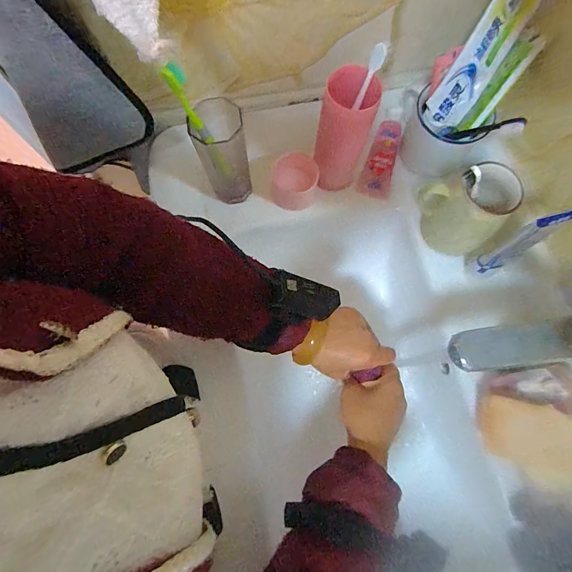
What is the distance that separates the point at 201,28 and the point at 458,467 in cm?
62.7

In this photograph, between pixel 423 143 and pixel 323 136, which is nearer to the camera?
pixel 323 136

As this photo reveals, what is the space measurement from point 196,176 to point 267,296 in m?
0.258

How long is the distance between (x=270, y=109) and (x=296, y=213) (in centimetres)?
16.6

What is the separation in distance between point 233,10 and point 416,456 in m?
0.610

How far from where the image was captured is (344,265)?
1.905 ft

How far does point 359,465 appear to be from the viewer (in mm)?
336

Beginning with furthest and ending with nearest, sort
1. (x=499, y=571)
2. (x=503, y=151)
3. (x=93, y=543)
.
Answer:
1. (x=503, y=151)
2. (x=499, y=571)
3. (x=93, y=543)

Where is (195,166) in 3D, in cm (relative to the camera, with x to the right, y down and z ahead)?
(-12.7, -16.9, 50.3)

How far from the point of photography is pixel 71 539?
0.517 feet

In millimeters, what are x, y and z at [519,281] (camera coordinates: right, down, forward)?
(308, -5, 472)

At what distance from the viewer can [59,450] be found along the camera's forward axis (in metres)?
0.180

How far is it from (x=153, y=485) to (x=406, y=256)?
1.482 ft

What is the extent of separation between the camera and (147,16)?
0.277m

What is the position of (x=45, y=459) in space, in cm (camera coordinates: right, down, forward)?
(-11.7, 8.5, 17.4)

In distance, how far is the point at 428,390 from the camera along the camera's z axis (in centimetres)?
54.2

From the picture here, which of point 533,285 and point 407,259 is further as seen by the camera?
point 407,259

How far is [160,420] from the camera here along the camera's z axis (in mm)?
232

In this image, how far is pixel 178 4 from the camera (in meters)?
0.372

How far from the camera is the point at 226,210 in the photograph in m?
0.509

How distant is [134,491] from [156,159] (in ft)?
1.415

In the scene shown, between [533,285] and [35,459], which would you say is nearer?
[35,459]

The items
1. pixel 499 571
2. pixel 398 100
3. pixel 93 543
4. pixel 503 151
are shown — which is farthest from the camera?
pixel 398 100
